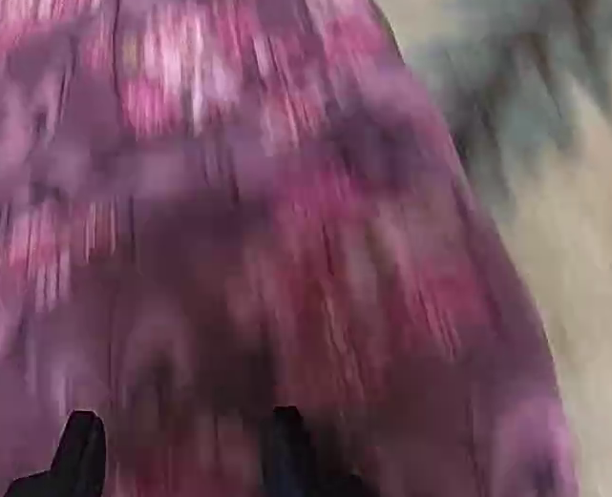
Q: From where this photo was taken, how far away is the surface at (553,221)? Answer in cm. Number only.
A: 11.7
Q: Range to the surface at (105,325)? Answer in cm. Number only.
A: 13.7
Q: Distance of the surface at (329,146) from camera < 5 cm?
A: No
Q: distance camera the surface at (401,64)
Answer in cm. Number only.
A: 12.9
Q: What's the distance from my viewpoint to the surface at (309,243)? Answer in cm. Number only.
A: 12.9
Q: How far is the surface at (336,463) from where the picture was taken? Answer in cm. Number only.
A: 11.1
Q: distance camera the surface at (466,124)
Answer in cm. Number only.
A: 13.1
